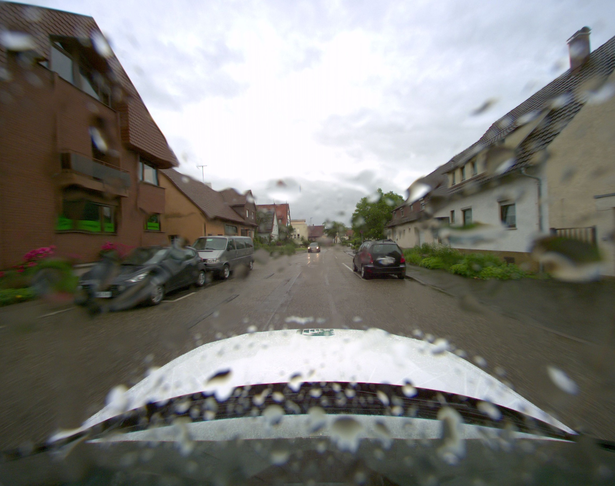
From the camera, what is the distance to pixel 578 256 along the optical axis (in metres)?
8.20

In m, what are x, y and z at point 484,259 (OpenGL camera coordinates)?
(6.56, -0.68, -8.73)

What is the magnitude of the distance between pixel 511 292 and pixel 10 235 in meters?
15.3

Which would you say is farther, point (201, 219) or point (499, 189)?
point (201, 219)

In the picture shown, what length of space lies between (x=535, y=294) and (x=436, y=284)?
2500 mm

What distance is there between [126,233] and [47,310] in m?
7.51

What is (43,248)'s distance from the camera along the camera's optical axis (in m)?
8.24

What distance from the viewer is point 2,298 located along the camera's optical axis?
576cm

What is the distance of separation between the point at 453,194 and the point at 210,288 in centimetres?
1478

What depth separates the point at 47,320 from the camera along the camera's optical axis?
15.4ft

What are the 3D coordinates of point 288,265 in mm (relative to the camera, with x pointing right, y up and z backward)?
(-1576, -1582, -15328)

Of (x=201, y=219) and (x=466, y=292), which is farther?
(x=201, y=219)

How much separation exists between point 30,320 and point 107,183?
916cm

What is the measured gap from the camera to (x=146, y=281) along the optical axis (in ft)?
18.2

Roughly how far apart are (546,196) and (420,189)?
20590 mm

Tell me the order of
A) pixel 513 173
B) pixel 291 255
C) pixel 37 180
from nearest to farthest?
pixel 37 180, pixel 513 173, pixel 291 255

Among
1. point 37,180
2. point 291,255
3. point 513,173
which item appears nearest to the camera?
point 37,180

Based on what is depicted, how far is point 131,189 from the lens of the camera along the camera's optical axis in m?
12.3

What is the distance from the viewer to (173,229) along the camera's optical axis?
1922cm

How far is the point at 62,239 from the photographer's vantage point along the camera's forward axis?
8797 mm

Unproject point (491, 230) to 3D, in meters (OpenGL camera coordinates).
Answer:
(8.78, 0.52, -11.22)

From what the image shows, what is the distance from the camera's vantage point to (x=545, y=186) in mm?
8349

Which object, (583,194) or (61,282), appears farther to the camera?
(583,194)
